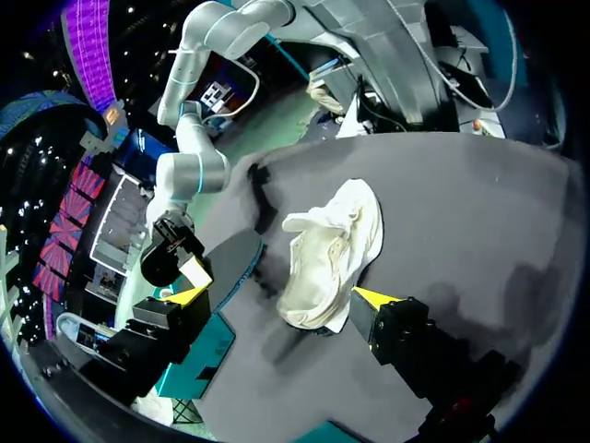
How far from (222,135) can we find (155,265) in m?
5.598

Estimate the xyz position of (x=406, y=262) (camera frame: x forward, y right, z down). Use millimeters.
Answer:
(274, 193, 68)

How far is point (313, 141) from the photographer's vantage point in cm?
61.5

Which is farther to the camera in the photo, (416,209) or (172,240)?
(416,209)

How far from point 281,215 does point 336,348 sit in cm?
36.4

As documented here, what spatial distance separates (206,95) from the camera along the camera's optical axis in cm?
415.8

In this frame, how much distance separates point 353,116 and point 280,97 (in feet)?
11.526

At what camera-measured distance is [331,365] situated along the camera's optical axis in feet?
0.857

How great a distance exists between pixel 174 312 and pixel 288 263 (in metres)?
0.382

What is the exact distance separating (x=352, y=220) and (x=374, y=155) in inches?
8.98

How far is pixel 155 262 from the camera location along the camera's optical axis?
242 mm

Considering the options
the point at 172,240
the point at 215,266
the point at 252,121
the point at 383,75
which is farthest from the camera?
the point at 252,121

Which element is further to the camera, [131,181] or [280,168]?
[131,181]

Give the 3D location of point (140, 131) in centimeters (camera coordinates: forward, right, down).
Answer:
(410.1, -439.7, -265.6)

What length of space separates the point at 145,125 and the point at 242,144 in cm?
378.0

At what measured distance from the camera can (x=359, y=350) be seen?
0.820ft

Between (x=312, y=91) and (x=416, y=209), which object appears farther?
(x=312, y=91)

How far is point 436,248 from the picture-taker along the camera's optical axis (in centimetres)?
24.7

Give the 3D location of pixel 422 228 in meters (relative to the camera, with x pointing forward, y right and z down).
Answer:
(0.278, 0.230, 0.013)

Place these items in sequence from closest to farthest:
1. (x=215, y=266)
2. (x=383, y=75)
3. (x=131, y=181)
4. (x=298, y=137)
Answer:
(x=215, y=266)
(x=383, y=75)
(x=298, y=137)
(x=131, y=181)

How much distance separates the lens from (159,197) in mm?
351

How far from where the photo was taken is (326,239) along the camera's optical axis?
1.058 ft

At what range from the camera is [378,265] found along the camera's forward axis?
0.999 feet
